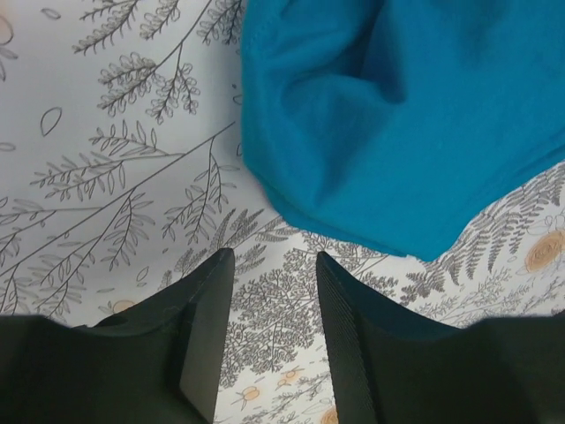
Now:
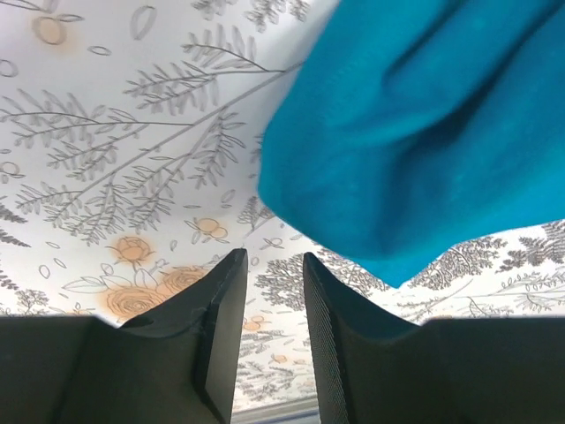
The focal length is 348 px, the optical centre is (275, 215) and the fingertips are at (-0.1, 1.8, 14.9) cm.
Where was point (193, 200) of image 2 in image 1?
[107, 283]
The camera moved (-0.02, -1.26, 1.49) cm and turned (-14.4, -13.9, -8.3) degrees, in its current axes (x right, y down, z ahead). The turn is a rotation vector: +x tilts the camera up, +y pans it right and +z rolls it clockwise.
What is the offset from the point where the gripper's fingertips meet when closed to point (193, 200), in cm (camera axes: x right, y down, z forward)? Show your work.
Match in image 1: (107, 283)
Lens distortion: small
Corrected for the turn = (107, 283) rotated by (14.4, 13.9, 8.3) degrees = (202, 176)
Parallax in y = 176 - 200 = -24 px
Pixels from centre = 176 - 215 = -39 px
Depth = (focal length · move down - pixels from centre · move ahead) / parallax = (348 · (-1.26) - (-39) · 1.49) / (-24) = (-438.48 - (-58.11)) / (-24) = -380.37 / (-24) = 15.8 cm
Right of the camera = (x - centre x) · depth / focal length = (193 - 275) · 15.8 / 348 = -3.7 cm
Down from the camera = (y - centre y) · depth / focal length = (200 - 215) · 15.8 / 348 = -0.7 cm
Offset = (right, down, depth) - fingertips = (-3.7, -0.7, 15.8) - (-0.1, 1.8, 14.9) = (-3.6, -2.5, 0.9) cm
Between the fingers? no
